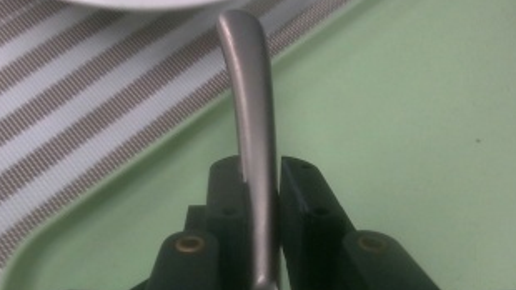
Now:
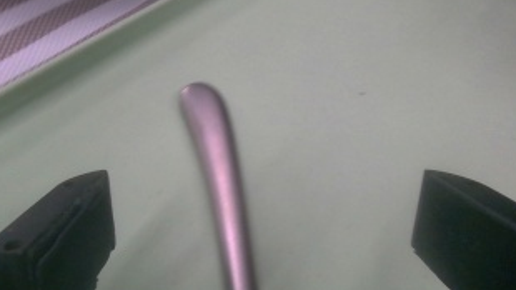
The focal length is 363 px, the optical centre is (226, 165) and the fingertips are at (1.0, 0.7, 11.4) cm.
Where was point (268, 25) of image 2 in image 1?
[385, 65]
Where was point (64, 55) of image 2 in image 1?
[216, 95]
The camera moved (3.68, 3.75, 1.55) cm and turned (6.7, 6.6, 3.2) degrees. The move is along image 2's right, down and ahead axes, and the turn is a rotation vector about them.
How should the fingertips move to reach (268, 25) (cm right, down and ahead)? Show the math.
In image 1: (385, 65)
Lens distortion: small
Corrected for the turn = (385, 65) rotated by (-6.7, -6.6, -3.2) degrees = (330, 106)
Parallax in y = 106 - 25 = 81 px
Pixels from centre = 106 - 165 = -59 px
Depth = (focal length * move down - pixels from centre * move ahead) / parallax = (363 * 3.75 - (-59) * 1.55) / 81 = (1361.25 - (-91.45)) / 81 = 1452.7 / 81 = 17.9 cm
Right of the camera = (x - centre x) * depth / focal length = (268 - 226) * 17.9 / 363 = 2.1 cm
Down from the camera = (y - centre y) * depth / focal length = (25 - 165) * 17.9 / 363 = -6.9 cm
From the fingertips = (right, down, depth) - fingertips = (2.1, -6.9, 17.9) - (1.0, 0.7, 11.4) = (1.1, -7.6, 6.5) cm
Is that point where the fingertips would close? no
